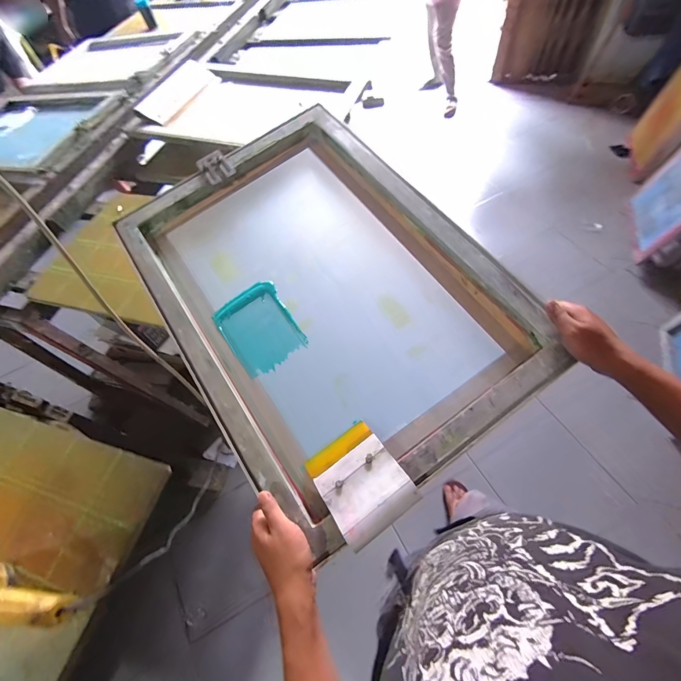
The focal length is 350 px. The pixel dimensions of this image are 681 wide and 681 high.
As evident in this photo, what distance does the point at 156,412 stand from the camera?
147.9 centimetres

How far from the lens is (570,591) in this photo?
25.7cm

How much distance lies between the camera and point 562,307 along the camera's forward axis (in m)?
0.484

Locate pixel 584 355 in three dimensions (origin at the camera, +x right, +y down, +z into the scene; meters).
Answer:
(0.315, 0.020, 0.451)

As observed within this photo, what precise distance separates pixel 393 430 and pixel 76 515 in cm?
53.0

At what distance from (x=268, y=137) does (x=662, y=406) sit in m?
0.761

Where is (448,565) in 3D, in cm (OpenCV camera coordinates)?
(11.0, 23.0, 35.7)

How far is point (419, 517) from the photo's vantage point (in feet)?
4.383

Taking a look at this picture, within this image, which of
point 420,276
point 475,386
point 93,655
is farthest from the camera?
point 93,655

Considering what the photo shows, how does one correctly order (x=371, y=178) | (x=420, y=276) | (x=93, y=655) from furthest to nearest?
(x=93, y=655) → (x=371, y=178) → (x=420, y=276)

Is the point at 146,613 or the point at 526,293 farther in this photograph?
the point at 146,613

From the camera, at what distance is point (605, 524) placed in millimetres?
1317

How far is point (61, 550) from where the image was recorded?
544 millimetres

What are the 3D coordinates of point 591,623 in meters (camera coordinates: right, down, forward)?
(0.162, 0.183, 0.227)

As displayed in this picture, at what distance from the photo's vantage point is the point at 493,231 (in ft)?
6.926

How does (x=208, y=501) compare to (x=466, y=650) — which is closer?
(x=466, y=650)

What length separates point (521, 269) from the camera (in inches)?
82.22

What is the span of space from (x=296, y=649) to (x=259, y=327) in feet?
1.329

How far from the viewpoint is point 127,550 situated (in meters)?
0.546

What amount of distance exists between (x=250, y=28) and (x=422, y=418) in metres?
1.876

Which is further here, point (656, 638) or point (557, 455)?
point (557, 455)

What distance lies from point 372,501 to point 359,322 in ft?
0.870

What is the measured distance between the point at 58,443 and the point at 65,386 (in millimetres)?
1207
